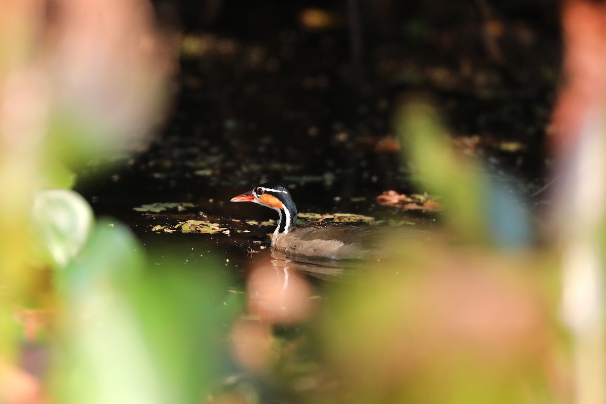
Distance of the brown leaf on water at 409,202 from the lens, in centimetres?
Approximately 215.3 centimetres

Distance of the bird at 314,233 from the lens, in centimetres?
Approximately 194.1 centimetres

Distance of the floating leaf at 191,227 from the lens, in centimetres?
Approximately 197.7 centimetres

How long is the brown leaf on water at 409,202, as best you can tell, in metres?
Approximately 0.105 metres

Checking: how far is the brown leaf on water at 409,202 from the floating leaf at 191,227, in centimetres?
Approximately 37.5 centimetres

